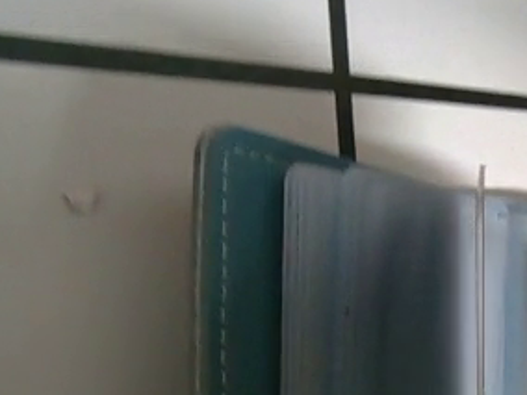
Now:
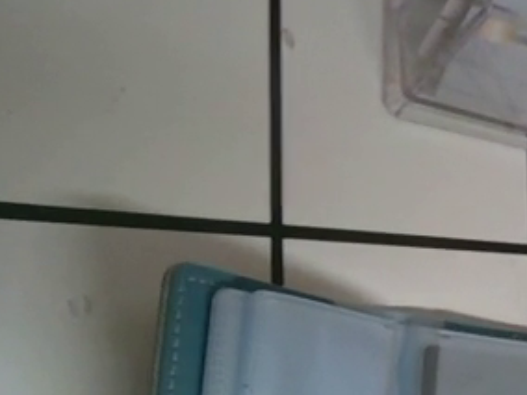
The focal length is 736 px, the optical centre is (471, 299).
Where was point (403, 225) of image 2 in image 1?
[491, 79]
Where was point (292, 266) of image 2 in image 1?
[364, 132]
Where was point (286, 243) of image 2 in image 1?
[356, 101]
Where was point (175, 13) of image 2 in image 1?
out of view
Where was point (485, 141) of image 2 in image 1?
out of view
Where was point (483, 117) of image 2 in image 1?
out of view
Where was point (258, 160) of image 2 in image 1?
out of view
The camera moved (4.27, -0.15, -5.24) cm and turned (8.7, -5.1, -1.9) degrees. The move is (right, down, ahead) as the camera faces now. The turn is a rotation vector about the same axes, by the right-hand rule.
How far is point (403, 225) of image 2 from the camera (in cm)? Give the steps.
In image 1: (491, 79)
Lens distortion: small
Corrected for the turn = (491, 79) rotated by (-8.7, 5.1, 1.9) degrees = (561, 197)
Disparity in x = 561 - 403 = 158 px
Pixels from centre = 561 - 471 = 90 px
Depth = (focal length · move right - pixels from centre · move ahead) / disparity = (736 · 4.27 - 90 · (-5.24)) / 158 = (3142.72 - (-471.6)) / 158 = 3614.32 / 158 = 22.9 cm
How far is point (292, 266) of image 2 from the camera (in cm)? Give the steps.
In image 1: (364, 132)
Lens distortion: small
Corrected for the turn = (364, 132) rotated by (-8.7, 5.1, 1.9) degrees = (436, 245)
Disparity in x = 436 - 292 = 144 px
Pixels from centre = 436 - 471 = -35 px
Depth = (focal length · move right - pixels from centre · move ahead) / disparity = (736 · 4.27 - (-35) · (-5.24)) / 144 = (3142.72 - 183.4) / 144 = 2959.32 / 144 = 20.6 cm
